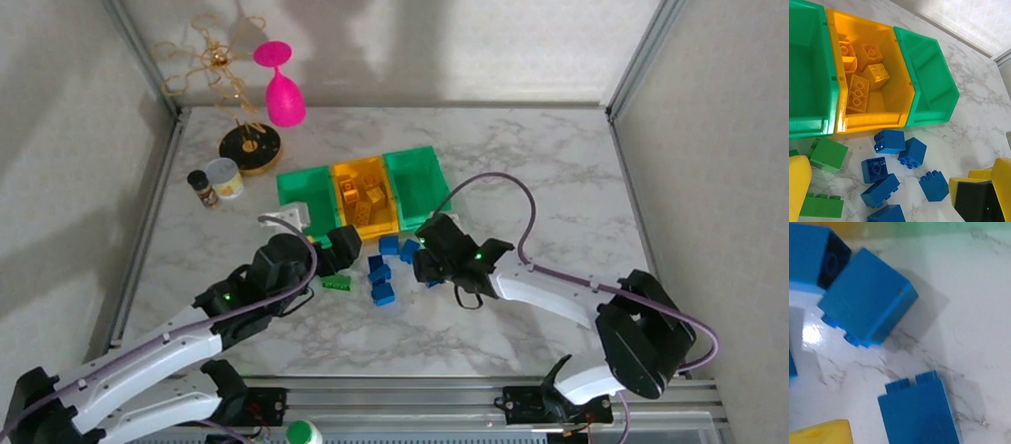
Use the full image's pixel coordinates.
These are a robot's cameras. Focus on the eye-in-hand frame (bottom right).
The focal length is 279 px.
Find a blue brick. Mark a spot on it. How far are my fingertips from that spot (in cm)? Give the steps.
Where the fingertips would meet: at (935, 436), depth ~ 9.3 cm
Blue brick: at (920, 422), depth ~ 12.8 cm
Ahead = object depth - fingertip depth = 12.8 - 9.3 = 3.5 cm
Right of the fingertips ~ -0.7 cm
Down from the fingertips ~ 0.7 cm
Total distance = sqrt(ahead**2 + right**2 + down**2) = sqrt(3.5**2 + (-0.7)**2 + 0.7**2) = 3.6 cm
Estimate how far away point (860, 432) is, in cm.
16.1
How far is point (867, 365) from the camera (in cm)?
16.6
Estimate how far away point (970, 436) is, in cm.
15.5
